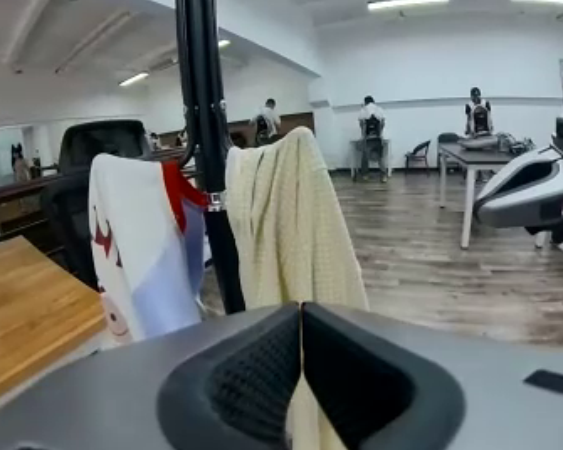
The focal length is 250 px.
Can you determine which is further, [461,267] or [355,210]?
[355,210]

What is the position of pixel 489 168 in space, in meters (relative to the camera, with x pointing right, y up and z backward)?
(1.552, 0.370, -1.509)

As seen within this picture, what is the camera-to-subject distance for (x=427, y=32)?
3.29 metres

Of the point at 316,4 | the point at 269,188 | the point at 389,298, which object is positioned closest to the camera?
the point at 269,188

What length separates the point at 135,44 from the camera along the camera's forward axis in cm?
403.6

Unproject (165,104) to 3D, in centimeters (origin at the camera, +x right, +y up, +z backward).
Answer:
(-279.1, 276.3, -526.0)

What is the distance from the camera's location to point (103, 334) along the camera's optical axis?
1.557 ft

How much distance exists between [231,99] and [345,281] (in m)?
6.23

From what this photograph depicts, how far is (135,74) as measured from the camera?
4.82m

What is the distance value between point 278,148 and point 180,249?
158mm

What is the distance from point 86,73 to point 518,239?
8077 millimetres

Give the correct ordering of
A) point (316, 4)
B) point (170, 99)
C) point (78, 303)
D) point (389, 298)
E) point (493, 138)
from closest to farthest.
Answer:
point (78, 303)
point (389, 298)
point (493, 138)
point (316, 4)
point (170, 99)

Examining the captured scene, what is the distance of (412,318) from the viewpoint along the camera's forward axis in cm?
130.6

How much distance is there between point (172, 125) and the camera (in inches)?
213.62

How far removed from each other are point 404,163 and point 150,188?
16.850ft

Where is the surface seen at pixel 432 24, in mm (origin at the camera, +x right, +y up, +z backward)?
(2711, 3505, -3174)

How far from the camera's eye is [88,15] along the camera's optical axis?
274.5cm

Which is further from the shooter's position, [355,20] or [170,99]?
[170,99]

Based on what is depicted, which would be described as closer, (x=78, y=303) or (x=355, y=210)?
(x=78, y=303)

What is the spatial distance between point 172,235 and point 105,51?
6.40 meters

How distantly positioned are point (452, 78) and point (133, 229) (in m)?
5.25

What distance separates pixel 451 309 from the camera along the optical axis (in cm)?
128.8

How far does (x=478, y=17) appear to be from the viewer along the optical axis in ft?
9.07
